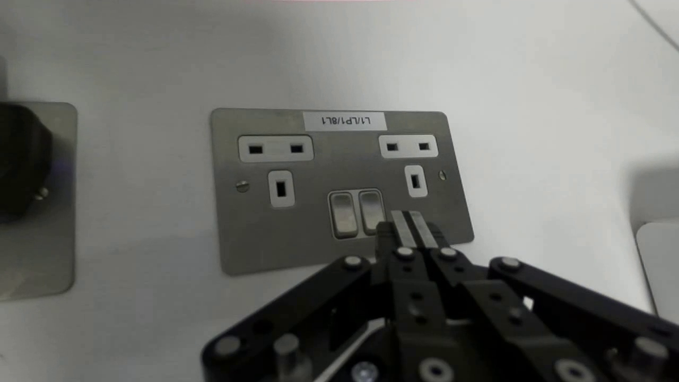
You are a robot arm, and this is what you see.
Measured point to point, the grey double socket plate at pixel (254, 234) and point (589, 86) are 28.7 cm apart.
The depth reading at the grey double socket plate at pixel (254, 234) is 17.8 cm.
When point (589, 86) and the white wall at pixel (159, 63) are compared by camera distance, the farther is point (589, 86).
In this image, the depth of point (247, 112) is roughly 19.4 cm.
